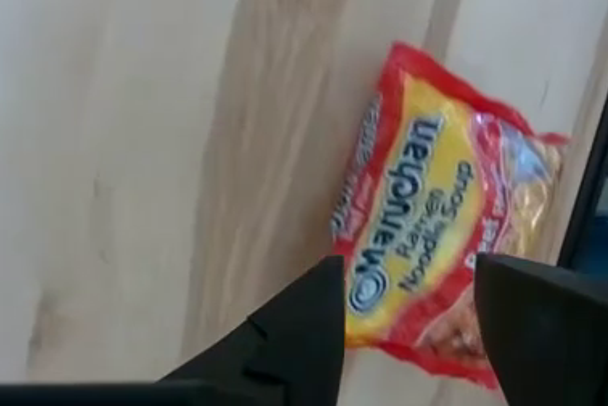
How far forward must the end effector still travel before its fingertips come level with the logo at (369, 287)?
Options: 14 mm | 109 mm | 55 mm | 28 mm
109 mm

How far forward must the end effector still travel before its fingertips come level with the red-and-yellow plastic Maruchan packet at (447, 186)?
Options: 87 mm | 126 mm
126 mm

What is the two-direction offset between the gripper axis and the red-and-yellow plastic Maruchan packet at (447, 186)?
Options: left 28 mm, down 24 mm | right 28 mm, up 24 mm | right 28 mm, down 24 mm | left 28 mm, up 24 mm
right 28 mm, down 24 mm

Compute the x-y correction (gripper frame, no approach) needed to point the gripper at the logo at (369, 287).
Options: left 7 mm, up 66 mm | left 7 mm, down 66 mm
left 7 mm, down 66 mm

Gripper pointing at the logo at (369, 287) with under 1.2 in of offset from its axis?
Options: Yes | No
No

